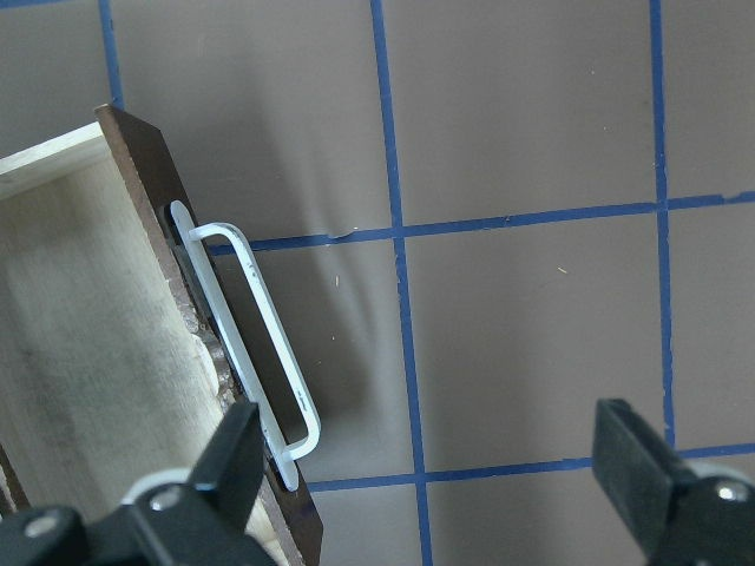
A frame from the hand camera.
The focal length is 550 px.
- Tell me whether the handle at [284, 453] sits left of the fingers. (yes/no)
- Yes
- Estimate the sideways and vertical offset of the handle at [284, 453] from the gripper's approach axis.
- It's 8.2 centimetres left and 11.4 centimetres down in the gripper's frame.
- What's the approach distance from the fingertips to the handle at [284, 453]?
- 18.0 centimetres in the pointing direction.
